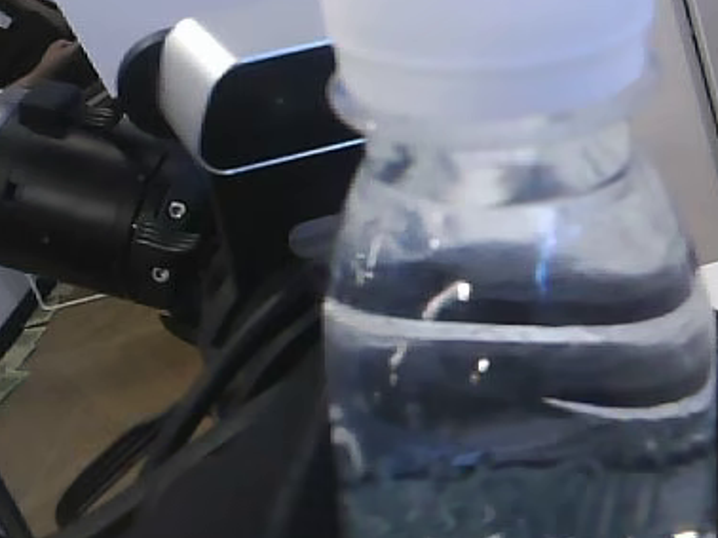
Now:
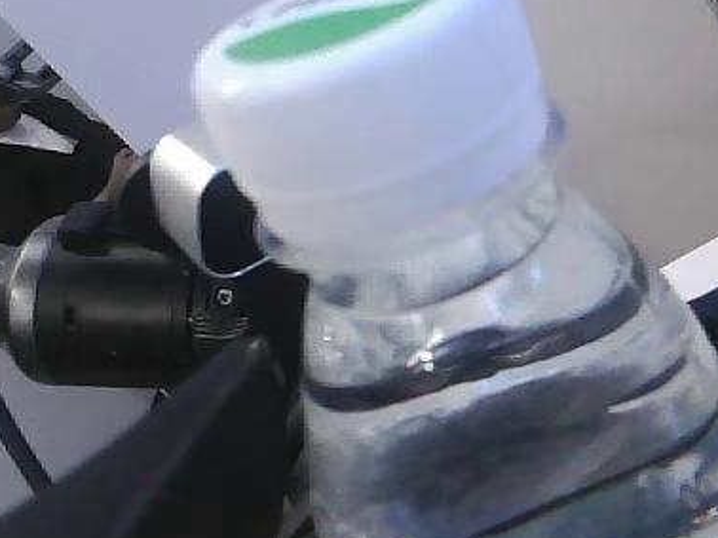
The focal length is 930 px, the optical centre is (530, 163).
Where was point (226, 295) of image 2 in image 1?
[178, 208]
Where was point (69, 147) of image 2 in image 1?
[4, 22]
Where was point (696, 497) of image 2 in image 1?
moved
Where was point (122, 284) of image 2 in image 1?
[73, 173]
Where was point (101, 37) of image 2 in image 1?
out of view
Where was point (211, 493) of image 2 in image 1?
on the gripper
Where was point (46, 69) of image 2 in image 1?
out of view
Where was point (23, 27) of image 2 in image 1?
out of view
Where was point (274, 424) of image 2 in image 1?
on the gripper
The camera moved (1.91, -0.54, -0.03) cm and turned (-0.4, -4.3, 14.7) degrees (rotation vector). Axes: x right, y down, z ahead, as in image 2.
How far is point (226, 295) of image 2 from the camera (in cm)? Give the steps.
Match in image 1: (178, 208)
Lens distortion: small
With the camera's turn undone = (178, 208) rotated by (0.4, 4.3, -14.7) degrees = (277, 277)
Disparity in x = 277 - 226 = 51 px
Pixels from centre = 277 - 530 = -253 px
Depth = (focal length * move right - pixels from centre * move ahead) / disparity = (930 * 1.91 - (-253) * (-0.03)) / 51 = (1776.3 - 7.59) / 51 = 1768.71 / 51 = 34.7 cm
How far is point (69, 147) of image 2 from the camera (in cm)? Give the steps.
Match in image 1: (4, 22)
Lens distortion: small
With the camera's turn undone = (4, 22) rotated by (0.4, 4.3, -14.7) degrees = (73, 145)
Disparity in x = 73 - 69 = 4 px, too small to triangulate
Estimated depth ≈ 251.3 cm
